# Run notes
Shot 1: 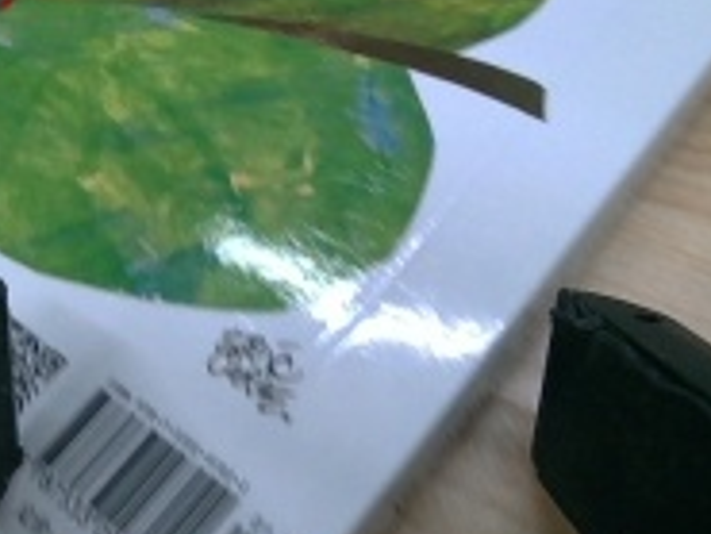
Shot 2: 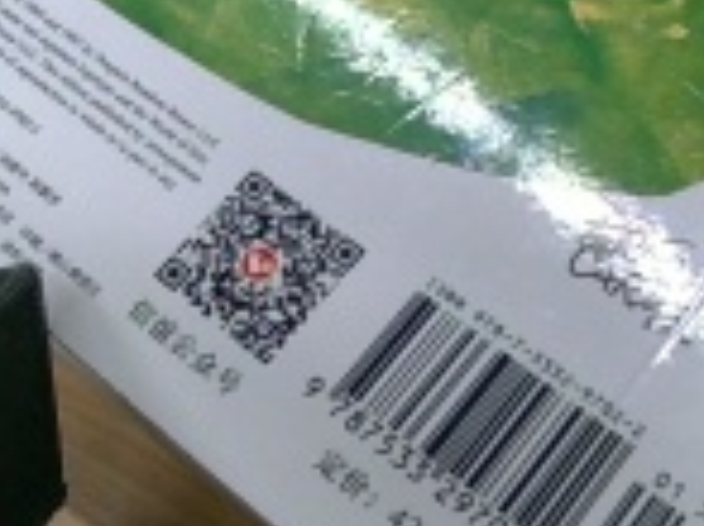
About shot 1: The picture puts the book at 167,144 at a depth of 11.1 cm.
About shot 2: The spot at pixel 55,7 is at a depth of 11.1 cm.
